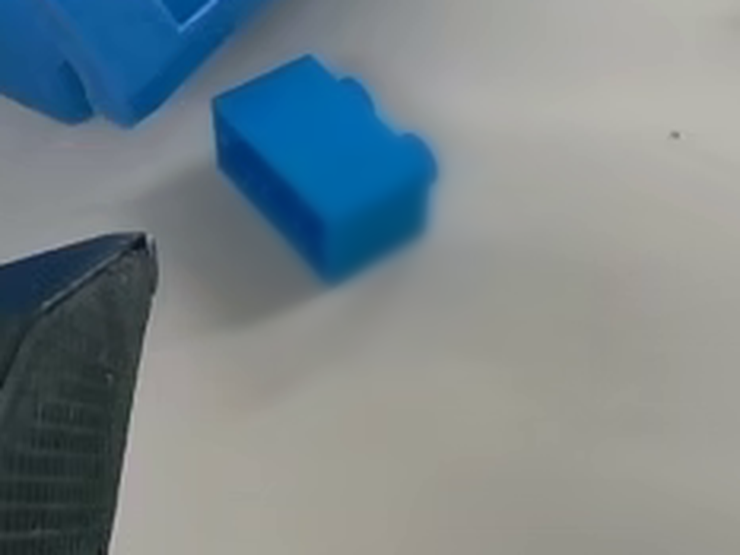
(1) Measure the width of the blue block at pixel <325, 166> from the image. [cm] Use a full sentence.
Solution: The blue block at pixel <325, 166> is approximately 2.4 cm in width.
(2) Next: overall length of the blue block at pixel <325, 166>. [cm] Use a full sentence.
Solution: Measured along its longest side, the blue block at pixel <325, 166> is about 3.6 cm.
